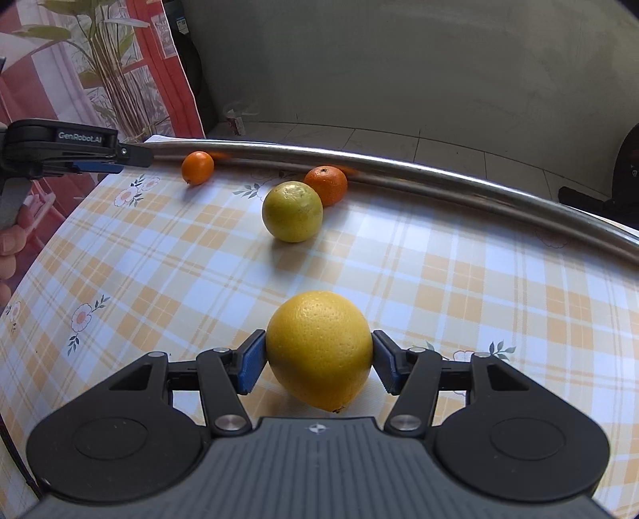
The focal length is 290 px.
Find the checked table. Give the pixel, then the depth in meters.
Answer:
[439,288], 0.198 meters

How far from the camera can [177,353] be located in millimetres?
189

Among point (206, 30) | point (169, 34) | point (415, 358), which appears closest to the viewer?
point (415, 358)

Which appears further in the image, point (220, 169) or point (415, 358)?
point (220, 169)

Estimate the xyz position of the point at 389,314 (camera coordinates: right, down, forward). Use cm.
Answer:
(4.8, 3.4, 19.2)

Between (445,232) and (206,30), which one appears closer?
(445,232)

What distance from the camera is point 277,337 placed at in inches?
4.78

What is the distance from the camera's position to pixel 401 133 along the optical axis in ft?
3.974

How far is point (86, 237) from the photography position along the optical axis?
0.288 metres

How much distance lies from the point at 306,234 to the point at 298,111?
1309 millimetres

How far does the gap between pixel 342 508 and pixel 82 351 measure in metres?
0.268

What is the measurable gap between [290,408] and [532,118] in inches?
51.41

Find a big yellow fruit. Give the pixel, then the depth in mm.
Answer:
(320, 351), 114 mm

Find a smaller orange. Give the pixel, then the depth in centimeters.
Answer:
(197, 167), 28.9 centimeters

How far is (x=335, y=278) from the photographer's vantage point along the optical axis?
21.4 cm

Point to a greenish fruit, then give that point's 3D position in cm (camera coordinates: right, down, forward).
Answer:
[292, 212], at (-1.7, -3.7, 21.4)

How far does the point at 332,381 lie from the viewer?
0.113 m

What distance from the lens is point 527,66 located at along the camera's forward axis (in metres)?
0.705

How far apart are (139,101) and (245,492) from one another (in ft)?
2.882

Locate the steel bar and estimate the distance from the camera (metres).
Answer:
(439,180), 0.238 metres

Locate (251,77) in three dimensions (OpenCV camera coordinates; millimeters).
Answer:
(-319, -909, 1231)

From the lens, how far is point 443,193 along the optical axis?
0.239m
